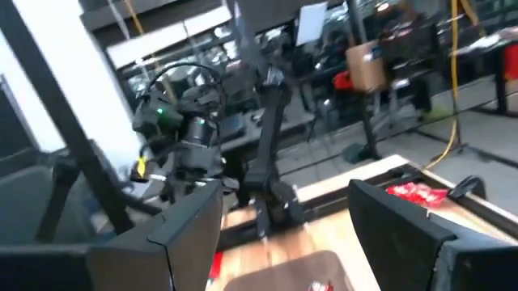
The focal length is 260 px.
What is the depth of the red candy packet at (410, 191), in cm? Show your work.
True span ~ 12.0 cm
Endpoints: (389, 186), (442, 199)
Apparent span = sqrt((442 - 389)**2 + (199 - 186)**2) = 55 px
Distance from the camera = focal length * true span / apparent span = 260 * 12.0 / 55 = 56.7 cm
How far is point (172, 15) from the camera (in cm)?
313.7
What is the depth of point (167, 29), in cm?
318.1
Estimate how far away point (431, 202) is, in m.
0.56
